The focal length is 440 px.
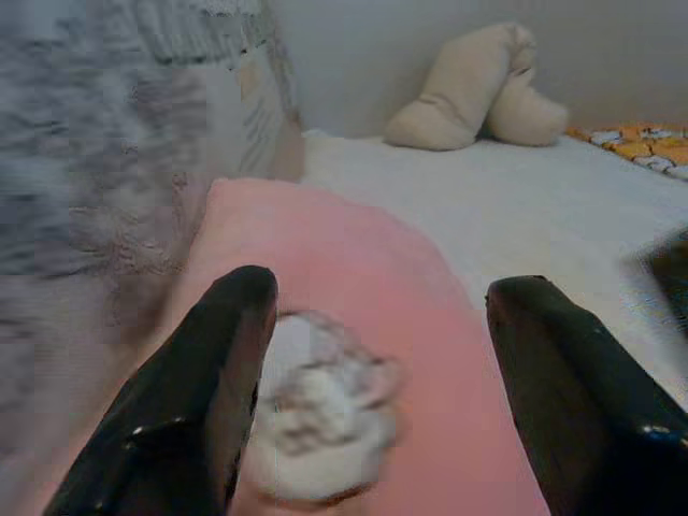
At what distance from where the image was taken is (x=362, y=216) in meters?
0.400

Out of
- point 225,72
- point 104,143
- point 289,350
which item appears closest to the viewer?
point 289,350

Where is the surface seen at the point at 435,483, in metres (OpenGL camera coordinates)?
(0.038, -0.097, -0.189)

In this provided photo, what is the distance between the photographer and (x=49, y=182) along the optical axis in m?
0.219

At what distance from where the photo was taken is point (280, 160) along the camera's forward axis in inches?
34.68

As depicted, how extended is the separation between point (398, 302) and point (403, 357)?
0.157ft

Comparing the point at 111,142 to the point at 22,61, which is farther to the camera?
the point at 111,142

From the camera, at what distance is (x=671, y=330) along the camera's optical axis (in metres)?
0.481

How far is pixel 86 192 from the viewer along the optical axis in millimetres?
246

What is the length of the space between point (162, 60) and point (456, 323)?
12.96 inches

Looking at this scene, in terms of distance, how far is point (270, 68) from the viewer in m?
0.934

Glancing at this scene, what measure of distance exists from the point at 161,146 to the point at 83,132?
10.1 cm

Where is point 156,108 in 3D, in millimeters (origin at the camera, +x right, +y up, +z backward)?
(-154, 120, -353)

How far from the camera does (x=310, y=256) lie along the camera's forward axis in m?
0.290

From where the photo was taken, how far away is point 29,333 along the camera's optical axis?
193mm

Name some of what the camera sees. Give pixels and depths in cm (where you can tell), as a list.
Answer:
- pink pillow [355,269]: 28.9 cm
- plush toy [473,90]
- grey patterned blanket [97,161]: 26.1 cm

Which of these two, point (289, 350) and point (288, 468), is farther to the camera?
point (289, 350)

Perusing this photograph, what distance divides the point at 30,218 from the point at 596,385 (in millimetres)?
233
